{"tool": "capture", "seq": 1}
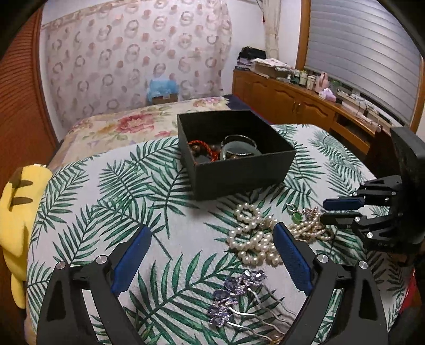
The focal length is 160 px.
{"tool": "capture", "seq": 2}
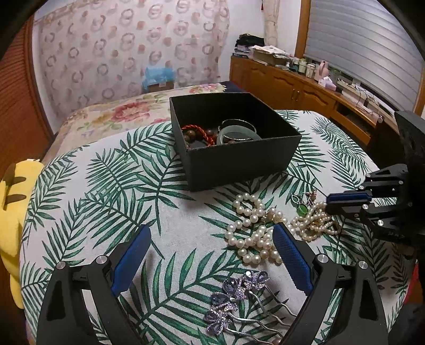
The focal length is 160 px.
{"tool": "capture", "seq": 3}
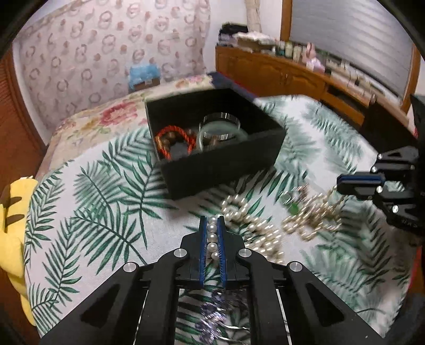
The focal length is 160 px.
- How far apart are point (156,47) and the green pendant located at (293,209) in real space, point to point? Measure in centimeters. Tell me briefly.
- About 208.6 cm apart.
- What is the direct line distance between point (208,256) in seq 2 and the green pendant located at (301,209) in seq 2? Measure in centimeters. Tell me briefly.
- ~11.3 cm
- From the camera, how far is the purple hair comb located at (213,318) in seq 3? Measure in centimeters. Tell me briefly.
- Somewhere near 8.8 cm.
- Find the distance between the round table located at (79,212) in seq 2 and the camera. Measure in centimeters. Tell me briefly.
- Somewhere near 13.9 cm.
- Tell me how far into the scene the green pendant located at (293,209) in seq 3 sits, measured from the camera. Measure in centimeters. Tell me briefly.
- Roughly 15.6 cm from the viewpoint.
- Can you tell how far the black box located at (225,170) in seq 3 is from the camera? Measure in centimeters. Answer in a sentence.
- The depth is 15.7 cm.
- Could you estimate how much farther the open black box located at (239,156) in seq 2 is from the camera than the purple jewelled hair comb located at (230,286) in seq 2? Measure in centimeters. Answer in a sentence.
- That's about 4.6 cm.
